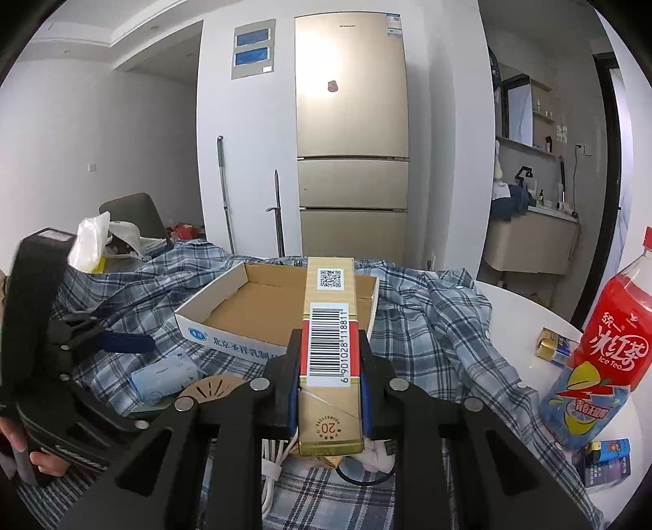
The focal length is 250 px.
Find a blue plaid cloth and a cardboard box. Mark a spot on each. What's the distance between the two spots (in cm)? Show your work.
Blue plaid cloth: at (431, 326), depth ≈ 30.6 cm
Cardboard box: at (329, 376), depth ≈ 8.5 cm
Offset in the image plane ≈ 14.3 cm
Depth offset = 30.6 − 8.5 = 22.1 cm
Distance = √(offset in the image plane² + depth offset²) = √(14.3² + 22.1²) = 26.3 cm
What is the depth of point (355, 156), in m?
1.052
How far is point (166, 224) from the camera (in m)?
2.769
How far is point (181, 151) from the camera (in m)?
2.742
